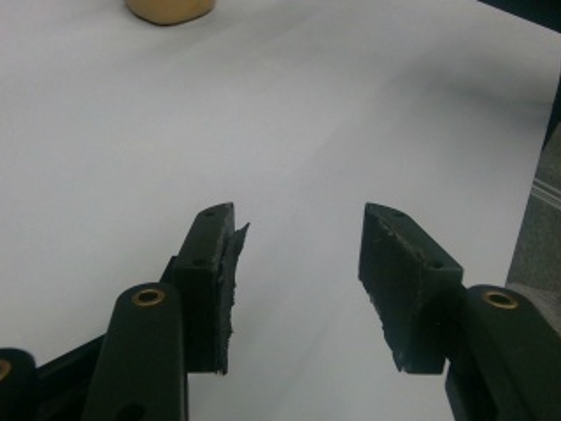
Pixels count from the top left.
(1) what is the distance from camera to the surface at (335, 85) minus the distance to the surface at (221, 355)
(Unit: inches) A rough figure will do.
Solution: Behind the surface at (221, 355), at a greater camera distance, sits the surface at (335, 85), by 9 inches.
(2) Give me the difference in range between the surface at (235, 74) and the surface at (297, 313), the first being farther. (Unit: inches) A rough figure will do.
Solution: Relative to the surface at (297, 313), the surface at (235, 74) is further back by 4 inches.
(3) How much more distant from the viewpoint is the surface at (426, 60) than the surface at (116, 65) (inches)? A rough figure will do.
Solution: The surface at (426, 60) is more remote from the camera than the surface at (116, 65) by 3 inches.
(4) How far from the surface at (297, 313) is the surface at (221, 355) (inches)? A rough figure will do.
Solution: Taking depth into account, the surface at (221, 355) and the surface at (297, 313) are 4 inches apart.
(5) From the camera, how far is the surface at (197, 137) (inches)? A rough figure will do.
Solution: In camera coordinates, the surface at (197, 137) has a depth of 10 inches.
